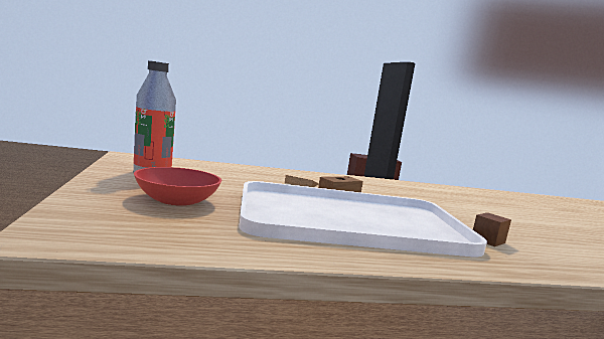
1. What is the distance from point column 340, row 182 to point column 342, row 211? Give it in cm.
11.2
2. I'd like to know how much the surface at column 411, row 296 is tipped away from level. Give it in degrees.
90
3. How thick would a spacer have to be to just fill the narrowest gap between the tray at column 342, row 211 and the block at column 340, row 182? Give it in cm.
2.1
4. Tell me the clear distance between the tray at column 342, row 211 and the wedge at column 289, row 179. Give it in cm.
6.3
